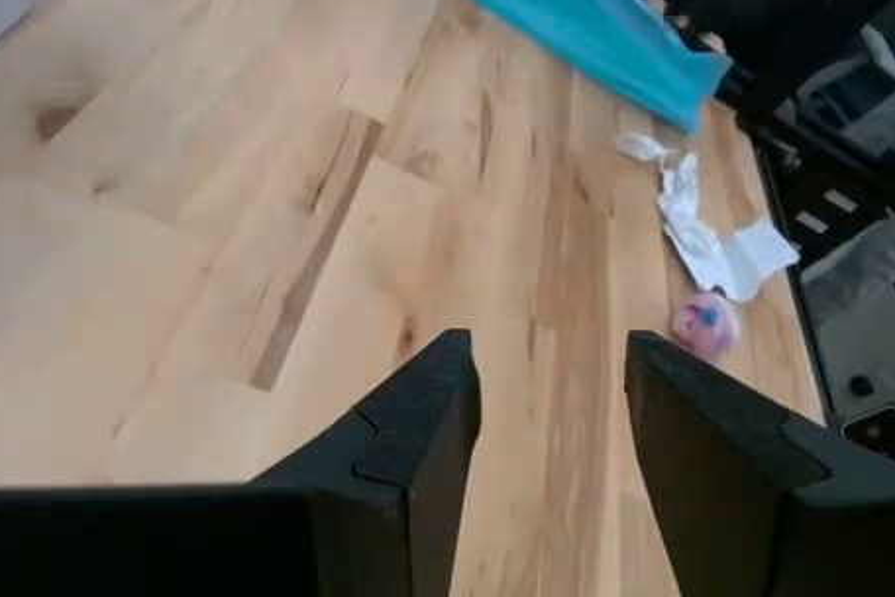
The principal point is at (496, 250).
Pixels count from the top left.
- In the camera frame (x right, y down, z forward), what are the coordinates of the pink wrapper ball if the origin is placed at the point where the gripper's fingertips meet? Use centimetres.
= (12.5, 2.6, 29.7)
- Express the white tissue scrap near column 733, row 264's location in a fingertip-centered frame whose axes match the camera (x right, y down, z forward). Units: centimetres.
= (17.3, -0.9, 38.2)
